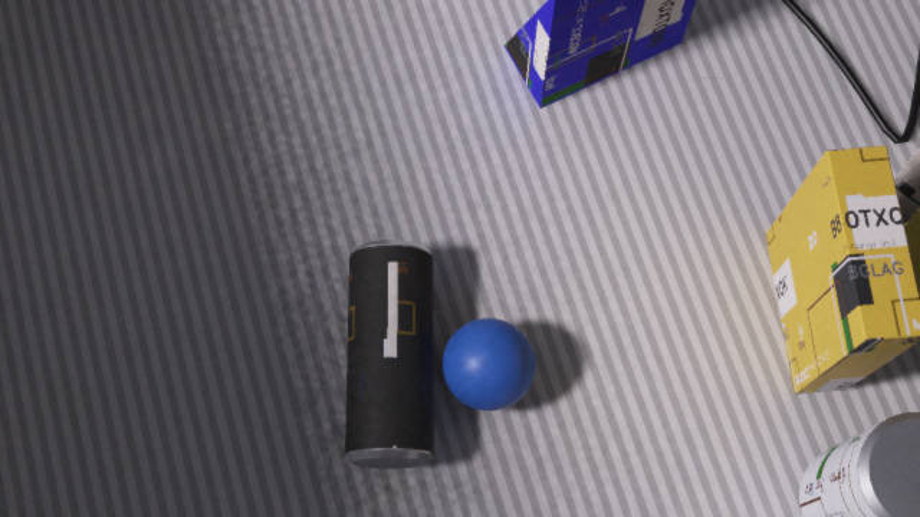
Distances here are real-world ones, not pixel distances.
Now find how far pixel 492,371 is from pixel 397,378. ~56 millimeters
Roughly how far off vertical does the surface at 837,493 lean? ~0°
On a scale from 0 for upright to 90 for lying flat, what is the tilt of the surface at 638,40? ~0°
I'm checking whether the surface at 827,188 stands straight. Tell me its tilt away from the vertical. ~1°
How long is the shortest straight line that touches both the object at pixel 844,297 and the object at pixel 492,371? ~162 millimeters
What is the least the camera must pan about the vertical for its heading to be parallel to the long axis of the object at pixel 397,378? ~1°
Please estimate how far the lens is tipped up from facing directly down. ~18°
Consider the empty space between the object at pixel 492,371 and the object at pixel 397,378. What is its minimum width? ~6 millimeters
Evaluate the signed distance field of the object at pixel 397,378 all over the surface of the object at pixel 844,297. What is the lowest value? ~219 millimeters
